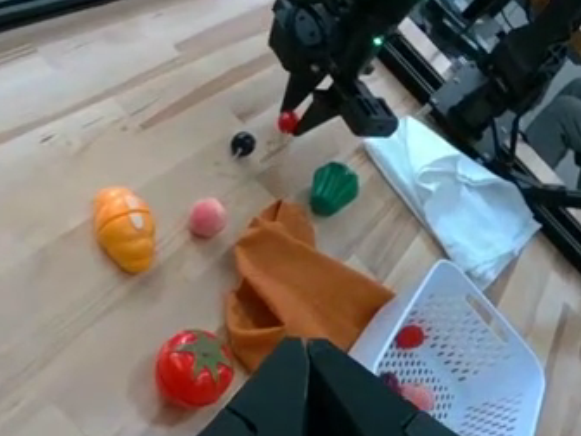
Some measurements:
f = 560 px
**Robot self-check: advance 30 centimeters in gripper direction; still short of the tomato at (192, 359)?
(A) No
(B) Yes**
A

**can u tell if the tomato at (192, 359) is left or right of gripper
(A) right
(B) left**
B

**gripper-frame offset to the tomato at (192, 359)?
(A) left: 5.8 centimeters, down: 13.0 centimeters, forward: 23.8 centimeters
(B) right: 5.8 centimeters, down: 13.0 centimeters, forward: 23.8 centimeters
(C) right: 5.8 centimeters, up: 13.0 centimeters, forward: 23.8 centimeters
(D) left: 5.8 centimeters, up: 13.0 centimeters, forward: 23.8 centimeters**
A

